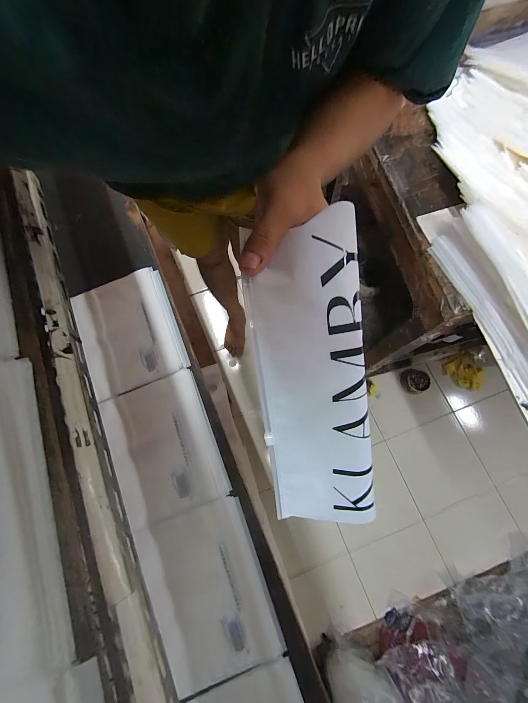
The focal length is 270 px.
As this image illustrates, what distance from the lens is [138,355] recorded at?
706mm

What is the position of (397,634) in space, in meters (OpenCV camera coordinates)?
(0.416, 0.886, 0.856)

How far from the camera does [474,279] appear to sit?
352mm

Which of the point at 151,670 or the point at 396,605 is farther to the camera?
the point at 396,605

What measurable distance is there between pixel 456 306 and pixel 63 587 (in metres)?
0.55

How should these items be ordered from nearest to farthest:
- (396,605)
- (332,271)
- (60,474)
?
1. (332,271)
2. (60,474)
3. (396,605)

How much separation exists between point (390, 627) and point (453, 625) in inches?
7.26

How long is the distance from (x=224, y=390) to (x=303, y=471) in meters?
0.90

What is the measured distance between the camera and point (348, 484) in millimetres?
256

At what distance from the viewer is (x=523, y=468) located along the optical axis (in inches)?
37.55

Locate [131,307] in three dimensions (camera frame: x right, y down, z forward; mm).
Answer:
(-358, -120, 742)

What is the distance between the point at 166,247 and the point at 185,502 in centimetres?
105.8

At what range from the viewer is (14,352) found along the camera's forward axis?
1.069 feet

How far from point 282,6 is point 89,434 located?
51.9 centimetres

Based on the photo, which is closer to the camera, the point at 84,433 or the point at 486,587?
the point at 84,433

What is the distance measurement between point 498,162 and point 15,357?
66.3 cm

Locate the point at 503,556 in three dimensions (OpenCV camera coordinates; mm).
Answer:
(801, 687, 915)

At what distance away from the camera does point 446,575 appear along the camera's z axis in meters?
0.90

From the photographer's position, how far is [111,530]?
0.29 metres

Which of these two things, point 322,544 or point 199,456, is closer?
point 199,456

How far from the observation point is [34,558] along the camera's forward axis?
0.881ft

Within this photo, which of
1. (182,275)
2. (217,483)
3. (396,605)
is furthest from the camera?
(182,275)

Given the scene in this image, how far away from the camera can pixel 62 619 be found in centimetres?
25.9
